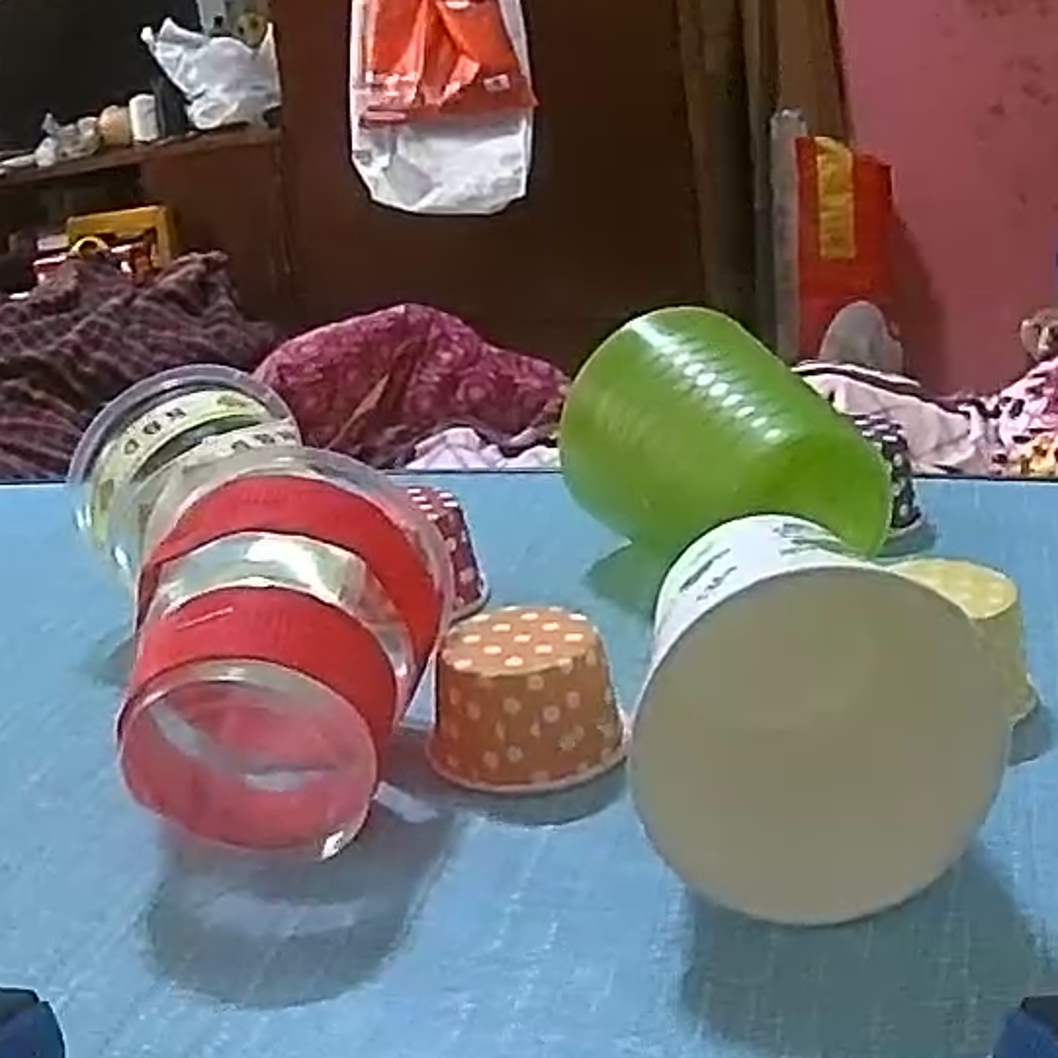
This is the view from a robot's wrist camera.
What's the paper cup at (816, 753)'s width, in inches? Roughly is fine.
Answer: 3 inches
Estimate depth: the paper cup at (816, 753). (Unit: inches) Roughly is fine.
Answer: 10 inches
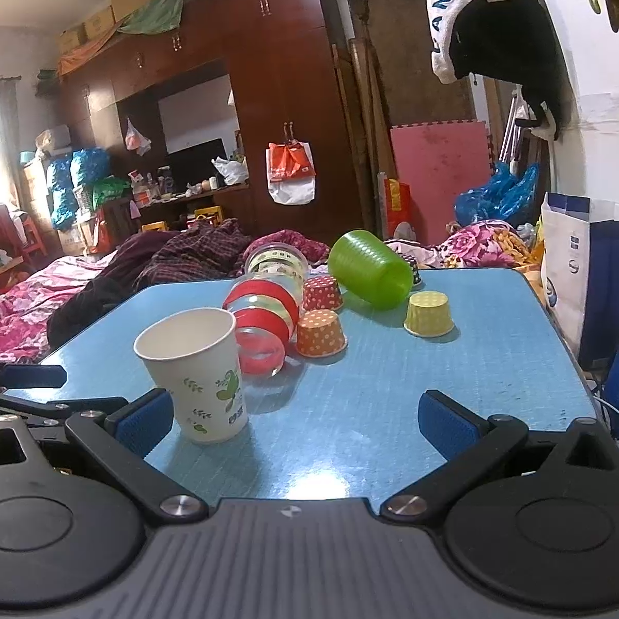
Estimate depth: the paper cup at (190, 356). (Unit: inches) Roughly is fine.
Answer: 9 inches
